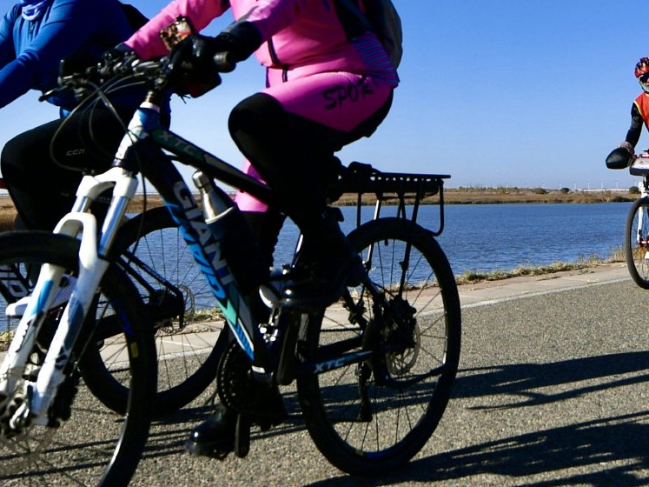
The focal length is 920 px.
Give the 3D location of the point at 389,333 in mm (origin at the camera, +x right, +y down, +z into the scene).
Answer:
(214, 300, 3267)

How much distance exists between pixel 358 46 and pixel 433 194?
68 centimetres

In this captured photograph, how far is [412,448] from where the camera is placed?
3.17 metres

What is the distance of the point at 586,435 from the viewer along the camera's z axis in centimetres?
351

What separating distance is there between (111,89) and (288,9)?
22.5 inches

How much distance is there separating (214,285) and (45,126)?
1072 millimetres

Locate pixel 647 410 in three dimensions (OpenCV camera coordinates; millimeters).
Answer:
(1268, 644, 3915)

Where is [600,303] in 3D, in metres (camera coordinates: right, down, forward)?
(2.07, 0.43, 7.35)

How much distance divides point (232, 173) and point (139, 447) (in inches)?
31.7

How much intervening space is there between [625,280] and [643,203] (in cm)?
84

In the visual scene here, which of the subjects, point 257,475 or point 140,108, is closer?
point 140,108

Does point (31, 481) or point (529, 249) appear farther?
point (529, 249)

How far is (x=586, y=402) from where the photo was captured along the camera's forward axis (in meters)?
4.07

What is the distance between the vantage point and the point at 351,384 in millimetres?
3707

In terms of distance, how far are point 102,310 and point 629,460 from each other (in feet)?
6.08

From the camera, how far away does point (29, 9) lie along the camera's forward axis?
11.6 ft

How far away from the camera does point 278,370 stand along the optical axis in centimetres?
263

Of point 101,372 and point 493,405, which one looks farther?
point 493,405

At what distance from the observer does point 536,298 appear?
761cm

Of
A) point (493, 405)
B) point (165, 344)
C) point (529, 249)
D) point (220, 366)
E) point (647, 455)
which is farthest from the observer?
point (529, 249)

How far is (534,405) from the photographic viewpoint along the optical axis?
4.01 meters

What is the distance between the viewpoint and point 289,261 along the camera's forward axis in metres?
2.93

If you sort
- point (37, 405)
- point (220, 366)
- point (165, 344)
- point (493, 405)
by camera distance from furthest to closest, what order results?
point (165, 344), point (493, 405), point (220, 366), point (37, 405)
